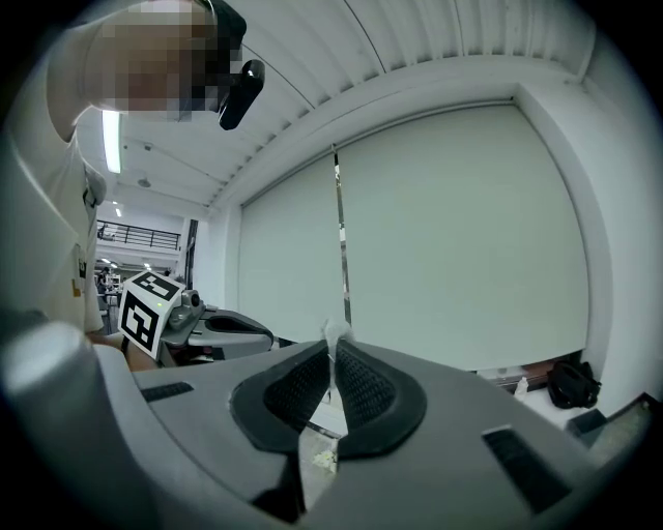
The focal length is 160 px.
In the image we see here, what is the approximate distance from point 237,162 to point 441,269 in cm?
258.3

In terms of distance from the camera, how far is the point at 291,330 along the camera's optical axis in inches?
55.21

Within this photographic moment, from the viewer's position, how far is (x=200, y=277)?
2.678m

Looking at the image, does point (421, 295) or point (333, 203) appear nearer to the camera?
point (421, 295)

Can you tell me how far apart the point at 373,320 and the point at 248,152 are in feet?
7.708

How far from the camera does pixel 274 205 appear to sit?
176.8 cm

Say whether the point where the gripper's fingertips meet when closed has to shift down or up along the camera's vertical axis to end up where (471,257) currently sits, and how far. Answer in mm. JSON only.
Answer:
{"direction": "up", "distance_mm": 92}

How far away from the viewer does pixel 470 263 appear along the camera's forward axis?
75.0 cm

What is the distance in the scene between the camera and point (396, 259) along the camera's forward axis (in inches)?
39.41

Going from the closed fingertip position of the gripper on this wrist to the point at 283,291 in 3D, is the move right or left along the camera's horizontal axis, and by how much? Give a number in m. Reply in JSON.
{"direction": "left", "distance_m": 0.493}

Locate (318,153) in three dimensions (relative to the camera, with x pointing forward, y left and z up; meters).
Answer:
(1.446, 0.155, 1.162)

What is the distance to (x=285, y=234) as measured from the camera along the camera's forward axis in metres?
1.585

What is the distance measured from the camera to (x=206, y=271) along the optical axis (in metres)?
2.427

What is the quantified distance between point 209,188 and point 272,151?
158.3cm

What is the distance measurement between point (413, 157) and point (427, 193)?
32.7 cm

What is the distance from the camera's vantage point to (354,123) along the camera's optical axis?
3.690ft

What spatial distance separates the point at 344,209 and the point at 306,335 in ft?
3.747

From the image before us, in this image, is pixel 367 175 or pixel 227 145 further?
pixel 227 145

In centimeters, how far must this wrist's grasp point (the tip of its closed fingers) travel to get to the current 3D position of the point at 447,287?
99.1

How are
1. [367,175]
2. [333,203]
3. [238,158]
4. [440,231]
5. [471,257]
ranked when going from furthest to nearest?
1. [238,158]
2. [333,203]
3. [367,175]
4. [440,231]
5. [471,257]

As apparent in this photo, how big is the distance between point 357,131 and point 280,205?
113.3 centimetres

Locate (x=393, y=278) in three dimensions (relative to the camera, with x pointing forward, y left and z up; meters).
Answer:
(0.999, -0.398, -0.101)

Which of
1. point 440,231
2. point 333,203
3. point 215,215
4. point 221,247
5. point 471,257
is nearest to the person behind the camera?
point 471,257

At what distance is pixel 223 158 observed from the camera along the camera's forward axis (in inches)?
62.86

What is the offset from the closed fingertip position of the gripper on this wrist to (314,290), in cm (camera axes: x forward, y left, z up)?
(120.3, 15.3, -17.3)

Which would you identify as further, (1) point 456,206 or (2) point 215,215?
(2) point 215,215

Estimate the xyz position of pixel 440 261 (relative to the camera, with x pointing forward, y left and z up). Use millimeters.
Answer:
(849, -658, 15)
